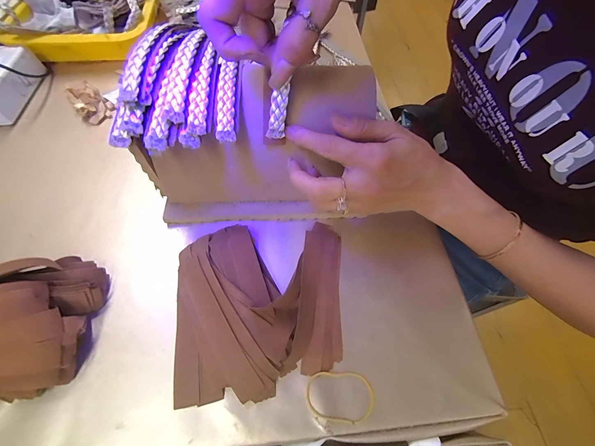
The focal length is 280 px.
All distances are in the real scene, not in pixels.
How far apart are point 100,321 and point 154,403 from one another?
82mm

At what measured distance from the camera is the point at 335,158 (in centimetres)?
21.2

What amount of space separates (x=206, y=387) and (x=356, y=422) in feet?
0.37

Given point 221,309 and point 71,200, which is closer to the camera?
point 221,309

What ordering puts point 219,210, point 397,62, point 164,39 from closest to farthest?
1. point 164,39
2. point 219,210
3. point 397,62

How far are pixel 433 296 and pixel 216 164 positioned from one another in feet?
0.76

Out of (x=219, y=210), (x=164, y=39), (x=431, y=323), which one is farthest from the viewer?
(x=219, y=210)

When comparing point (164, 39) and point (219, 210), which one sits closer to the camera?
point (164, 39)

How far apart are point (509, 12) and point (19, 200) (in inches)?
18.32

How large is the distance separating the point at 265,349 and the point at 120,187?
23.7 cm

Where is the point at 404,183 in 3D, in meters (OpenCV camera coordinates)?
(0.085, -0.032, 0.221)

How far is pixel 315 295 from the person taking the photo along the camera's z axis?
24.4cm

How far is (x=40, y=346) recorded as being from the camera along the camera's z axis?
191 millimetres

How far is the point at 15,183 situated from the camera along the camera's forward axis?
30.2 cm

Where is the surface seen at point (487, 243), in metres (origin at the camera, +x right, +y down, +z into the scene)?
(0.168, 0.018, 0.246)

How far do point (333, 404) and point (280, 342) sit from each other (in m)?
0.06

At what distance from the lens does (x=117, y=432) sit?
0.19 meters

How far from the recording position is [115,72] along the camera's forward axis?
1.325 ft

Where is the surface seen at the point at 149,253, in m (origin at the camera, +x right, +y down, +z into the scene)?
(-0.141, 0.029, 0.265)

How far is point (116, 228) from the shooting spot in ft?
0.91

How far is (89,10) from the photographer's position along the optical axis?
0.41 meters

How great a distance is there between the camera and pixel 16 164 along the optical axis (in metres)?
0.32

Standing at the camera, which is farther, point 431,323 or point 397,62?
point 397,62
